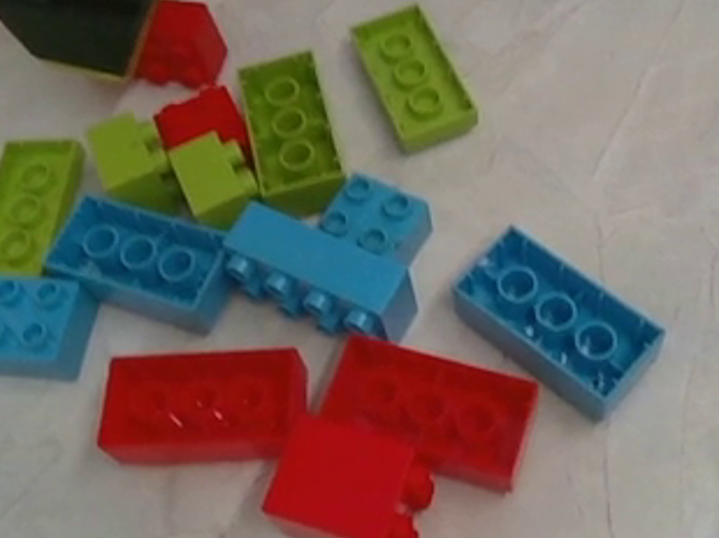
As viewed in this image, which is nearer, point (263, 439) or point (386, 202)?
point (263, 439)

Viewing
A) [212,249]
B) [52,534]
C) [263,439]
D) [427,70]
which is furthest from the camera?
[427,70]

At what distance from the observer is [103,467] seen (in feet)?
1.03

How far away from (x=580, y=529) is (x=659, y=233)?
0.11m

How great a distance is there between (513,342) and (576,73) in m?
0.13

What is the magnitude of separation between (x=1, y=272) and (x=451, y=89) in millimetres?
186

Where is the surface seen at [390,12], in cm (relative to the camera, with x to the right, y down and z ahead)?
(1.4, -11.2, 39.8)

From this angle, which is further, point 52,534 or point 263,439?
point 52,534

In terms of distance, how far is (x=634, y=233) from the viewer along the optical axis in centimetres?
32.6

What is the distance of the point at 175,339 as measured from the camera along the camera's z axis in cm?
33.6

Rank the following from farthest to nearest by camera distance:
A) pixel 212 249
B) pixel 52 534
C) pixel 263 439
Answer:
pixel 212 249 → pixel 52 534 → pixel 263 439

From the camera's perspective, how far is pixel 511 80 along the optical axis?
0.37 metres

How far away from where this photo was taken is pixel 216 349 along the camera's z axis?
0.33m

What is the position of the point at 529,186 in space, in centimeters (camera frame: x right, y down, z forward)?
(6.5, -3.1, 34.3)

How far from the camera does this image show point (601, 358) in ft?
0.92

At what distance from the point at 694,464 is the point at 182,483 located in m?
0.17

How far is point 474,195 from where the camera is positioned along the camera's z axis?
345mm

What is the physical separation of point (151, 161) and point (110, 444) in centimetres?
10.6

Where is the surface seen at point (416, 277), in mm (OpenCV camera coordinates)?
(21, 3, 331)

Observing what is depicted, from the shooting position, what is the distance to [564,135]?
35.2 cm

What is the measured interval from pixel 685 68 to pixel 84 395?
262mm

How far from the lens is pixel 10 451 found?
32.4cm

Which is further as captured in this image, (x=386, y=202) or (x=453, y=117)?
(x=453, y=117)
